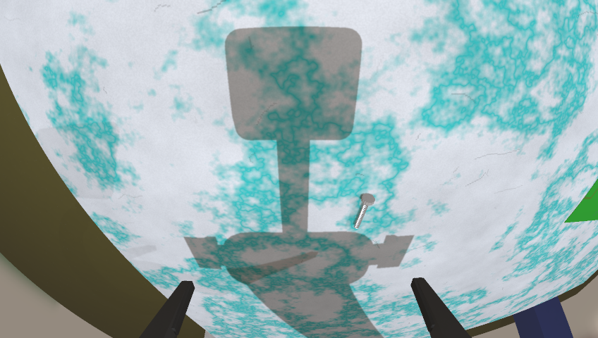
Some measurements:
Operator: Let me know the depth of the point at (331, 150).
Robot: 12.5 cm
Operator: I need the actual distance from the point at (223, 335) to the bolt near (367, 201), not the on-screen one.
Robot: 31.8 cm
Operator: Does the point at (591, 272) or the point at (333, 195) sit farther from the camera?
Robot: the point at (591, 272)
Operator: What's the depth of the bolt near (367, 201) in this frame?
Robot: 13.8 cm
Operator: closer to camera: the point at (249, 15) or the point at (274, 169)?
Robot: the point at (249, 15)
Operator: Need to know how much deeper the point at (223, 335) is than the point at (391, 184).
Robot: 18.8 cm
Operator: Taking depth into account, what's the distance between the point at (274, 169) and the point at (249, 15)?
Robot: 7.2 cm
